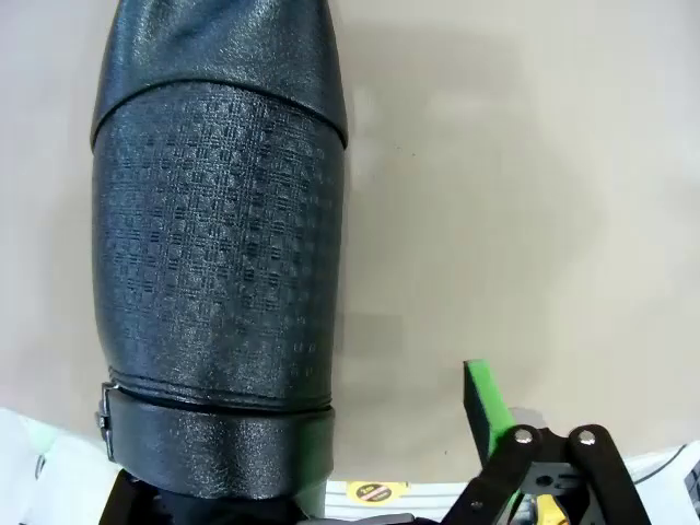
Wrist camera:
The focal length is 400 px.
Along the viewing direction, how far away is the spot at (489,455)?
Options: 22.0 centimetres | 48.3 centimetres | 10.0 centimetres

10.0 centimetres

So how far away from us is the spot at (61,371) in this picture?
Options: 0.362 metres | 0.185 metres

0.185 metres

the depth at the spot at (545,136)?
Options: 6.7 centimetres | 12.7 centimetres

12.7 centimetres

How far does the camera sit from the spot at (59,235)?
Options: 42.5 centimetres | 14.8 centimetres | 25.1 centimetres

14.8 centimetres

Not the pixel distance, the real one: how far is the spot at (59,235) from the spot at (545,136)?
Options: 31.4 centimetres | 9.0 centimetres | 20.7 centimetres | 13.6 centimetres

20.7 centimetres

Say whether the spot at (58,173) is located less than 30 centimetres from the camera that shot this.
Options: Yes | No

Yes

